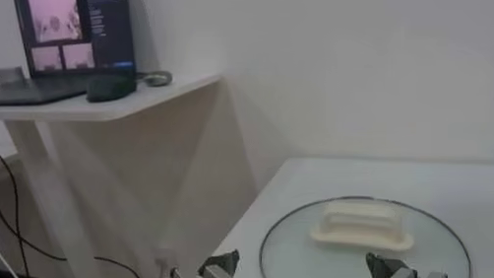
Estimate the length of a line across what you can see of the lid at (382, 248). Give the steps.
Real span ≈ 28.3 cm
Edge pixels: (266, 236), (469, 257)
Apparent span = √((469 - 266)² + (257 - 236)²) = 204 px
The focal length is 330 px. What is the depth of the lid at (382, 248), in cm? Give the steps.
Distance = focal length × real span / apparent span = 330 × 28.3 / 204 = 45.8 cm
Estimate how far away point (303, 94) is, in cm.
72.3
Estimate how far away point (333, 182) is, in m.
0.65
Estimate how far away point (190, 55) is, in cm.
76.8
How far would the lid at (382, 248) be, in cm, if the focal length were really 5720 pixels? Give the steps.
Distance = focal length × real span / apparent span = 5720 × 28.3 / 204 = 793.5 cm
